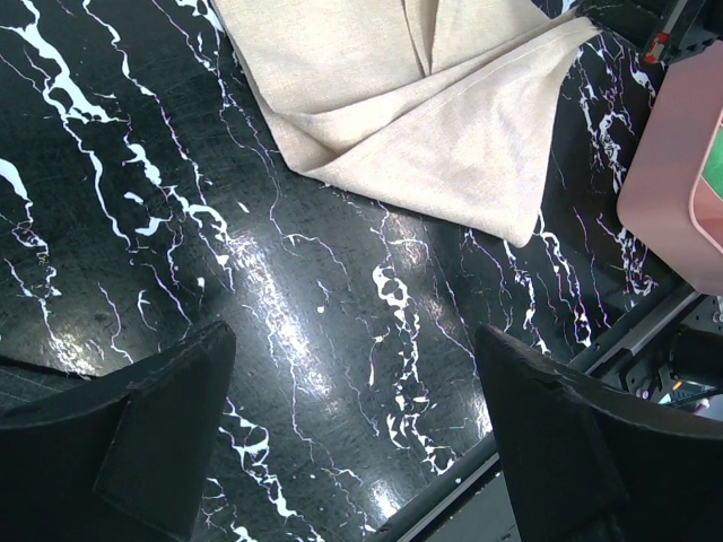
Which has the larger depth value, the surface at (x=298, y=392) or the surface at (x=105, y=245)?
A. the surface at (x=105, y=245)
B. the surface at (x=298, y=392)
B

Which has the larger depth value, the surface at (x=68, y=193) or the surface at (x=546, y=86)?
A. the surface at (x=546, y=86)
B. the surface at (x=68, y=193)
A

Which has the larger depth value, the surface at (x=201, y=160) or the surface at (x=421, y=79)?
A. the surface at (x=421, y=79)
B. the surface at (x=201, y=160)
A

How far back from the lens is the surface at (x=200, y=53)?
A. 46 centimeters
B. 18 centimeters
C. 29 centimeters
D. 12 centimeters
C

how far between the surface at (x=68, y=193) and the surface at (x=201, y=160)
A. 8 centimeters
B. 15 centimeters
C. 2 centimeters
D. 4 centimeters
A

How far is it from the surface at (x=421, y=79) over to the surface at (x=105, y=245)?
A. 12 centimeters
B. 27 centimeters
B

